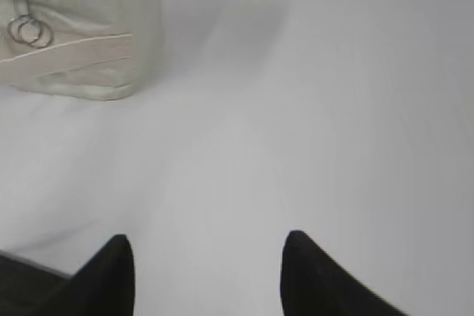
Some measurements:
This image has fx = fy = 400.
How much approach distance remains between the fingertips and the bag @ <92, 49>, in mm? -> 308 mm.
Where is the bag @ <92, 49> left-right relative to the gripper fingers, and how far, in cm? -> Left: 10.6 cm.
